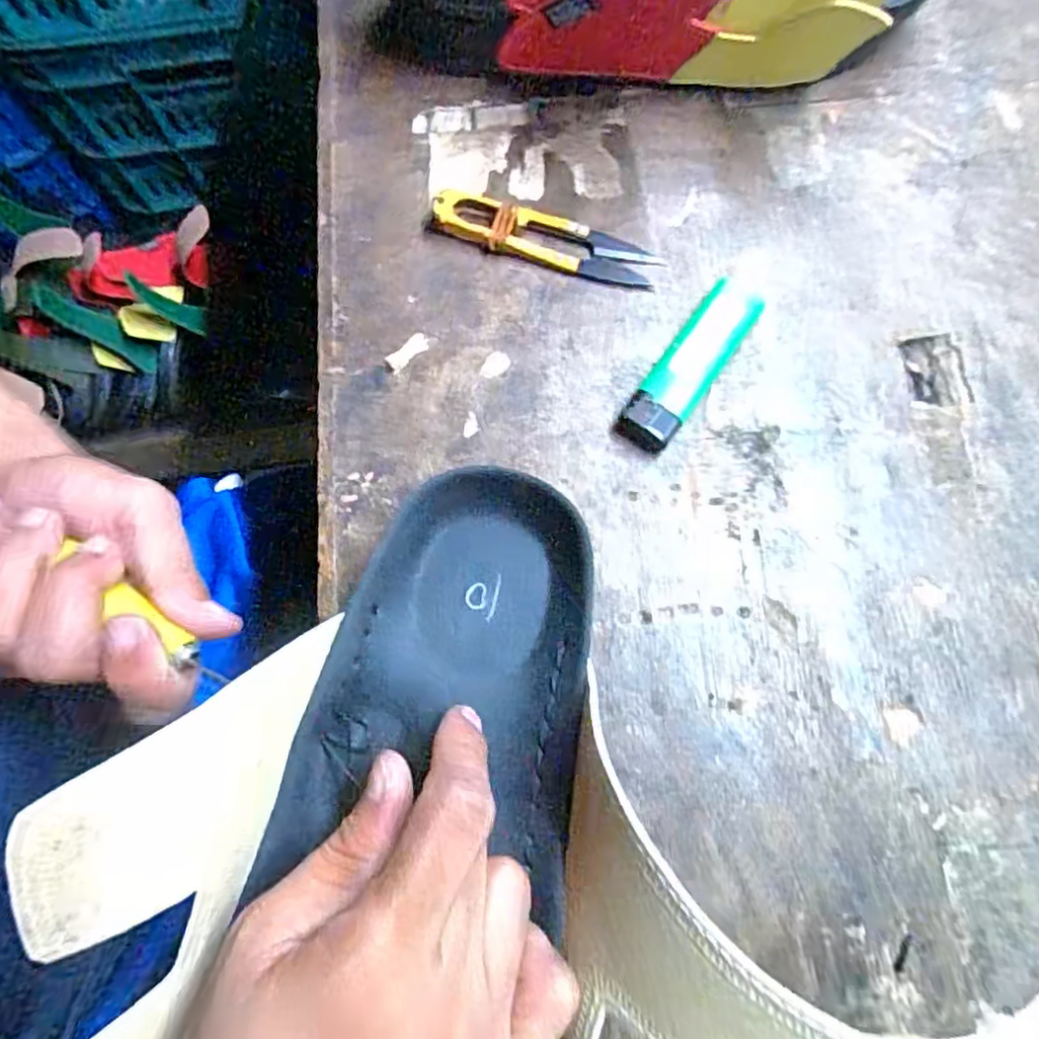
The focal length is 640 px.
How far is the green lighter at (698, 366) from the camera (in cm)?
26.4
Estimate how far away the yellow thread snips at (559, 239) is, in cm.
28.2
